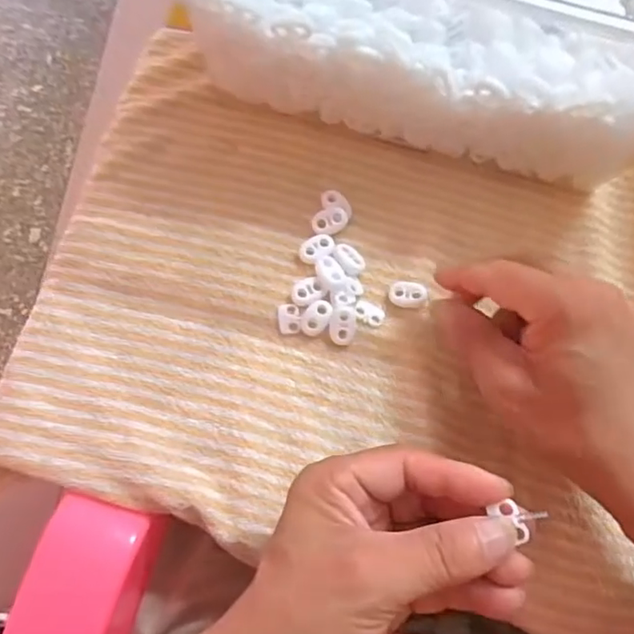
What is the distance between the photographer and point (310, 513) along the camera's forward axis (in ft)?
0.740

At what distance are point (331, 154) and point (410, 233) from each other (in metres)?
0.075

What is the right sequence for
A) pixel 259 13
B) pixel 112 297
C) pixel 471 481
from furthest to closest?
pixel 112 297, pixel 259 13, pixel 471 481

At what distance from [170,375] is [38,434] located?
0.074 meters

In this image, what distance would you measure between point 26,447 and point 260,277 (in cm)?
15.5

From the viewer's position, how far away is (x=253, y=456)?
0.960 feet

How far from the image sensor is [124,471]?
11.15 inches

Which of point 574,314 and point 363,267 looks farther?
point 363,267

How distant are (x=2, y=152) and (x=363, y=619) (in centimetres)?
97.4

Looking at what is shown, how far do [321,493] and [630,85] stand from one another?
252 millimetres

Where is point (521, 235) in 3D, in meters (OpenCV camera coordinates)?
(0.129, -0.051, 0.344)

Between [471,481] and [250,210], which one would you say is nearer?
[471,481]

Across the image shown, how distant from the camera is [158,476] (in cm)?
28.0

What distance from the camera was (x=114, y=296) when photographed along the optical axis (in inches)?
12.44

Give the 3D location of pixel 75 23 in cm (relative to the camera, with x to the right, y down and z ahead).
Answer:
(-43.8, -53.3, 99.3)

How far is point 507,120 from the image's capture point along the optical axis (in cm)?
29.7

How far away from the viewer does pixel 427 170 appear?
14.30 inches

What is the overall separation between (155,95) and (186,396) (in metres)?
0.197

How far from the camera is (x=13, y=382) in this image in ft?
0.973

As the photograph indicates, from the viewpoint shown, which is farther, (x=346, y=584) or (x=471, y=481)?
(x=471, y=481)

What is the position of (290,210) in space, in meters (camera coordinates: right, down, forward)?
(-0.016, -0.066, 0.342)

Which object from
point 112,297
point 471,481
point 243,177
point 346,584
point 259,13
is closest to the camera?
point 346,584

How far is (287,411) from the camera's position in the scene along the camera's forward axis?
30.4 centimetres
